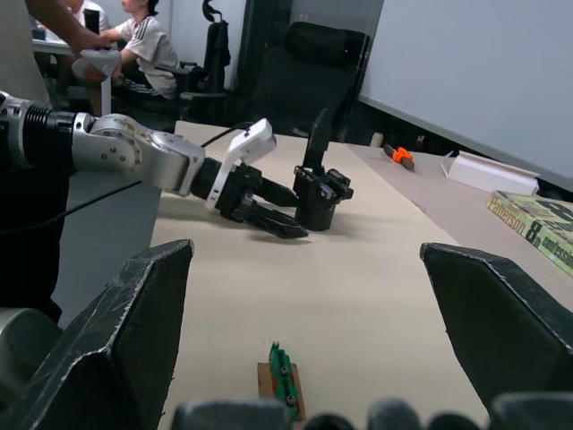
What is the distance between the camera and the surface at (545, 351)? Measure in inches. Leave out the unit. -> 2.4
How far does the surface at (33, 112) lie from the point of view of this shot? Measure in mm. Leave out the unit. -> 319
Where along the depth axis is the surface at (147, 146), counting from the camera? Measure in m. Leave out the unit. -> 0.347
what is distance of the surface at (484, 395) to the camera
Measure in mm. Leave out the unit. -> 77
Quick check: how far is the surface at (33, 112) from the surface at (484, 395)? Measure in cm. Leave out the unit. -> 39.6
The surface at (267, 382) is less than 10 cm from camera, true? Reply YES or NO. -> NO
